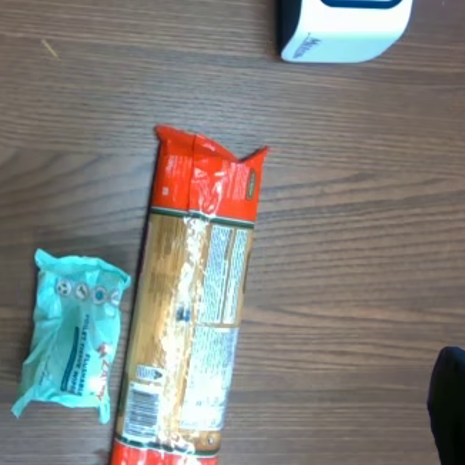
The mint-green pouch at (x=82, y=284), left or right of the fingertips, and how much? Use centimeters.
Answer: left 7.3cm
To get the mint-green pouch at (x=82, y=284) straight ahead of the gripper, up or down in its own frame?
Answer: down
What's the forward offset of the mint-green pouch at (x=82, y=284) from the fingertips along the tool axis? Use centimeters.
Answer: 22.2cm
